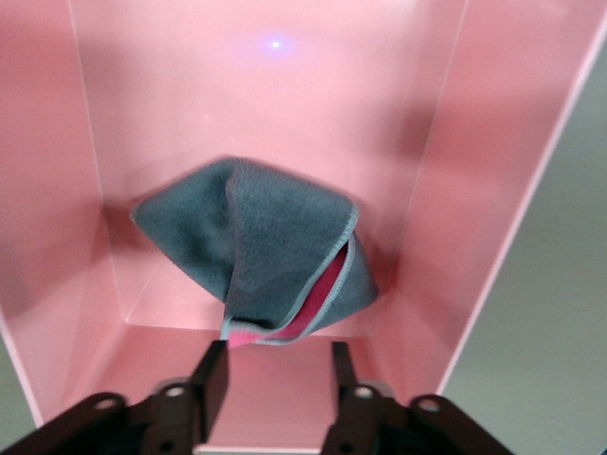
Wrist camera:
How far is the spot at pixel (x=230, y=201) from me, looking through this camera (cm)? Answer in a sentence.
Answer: The estimated depth of the spot at pixel (x=230, y=201) from the camera is 23.3 centimetres.
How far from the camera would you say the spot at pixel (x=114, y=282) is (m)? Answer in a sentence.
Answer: The estimated depth of the spot at pixel (x=114, y=282) from the camera is 0.288 metres.
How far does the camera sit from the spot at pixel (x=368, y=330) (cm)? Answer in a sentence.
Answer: In this image, the depth of the spot at pixel (x=368, y=330) is roughly 33.3 centimetres.
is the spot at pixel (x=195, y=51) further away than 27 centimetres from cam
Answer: No.
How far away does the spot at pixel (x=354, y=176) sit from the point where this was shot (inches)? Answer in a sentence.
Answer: The estimated depth of the spot at pixel (x=354, y=176) from the camera is 10.3 inches.
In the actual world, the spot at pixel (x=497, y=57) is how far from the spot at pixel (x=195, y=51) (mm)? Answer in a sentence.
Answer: Measured point to point, the spot at pixel (x=497, y=57) and the spot at pixel (x=195, y=51) are 166 millimetres apart.
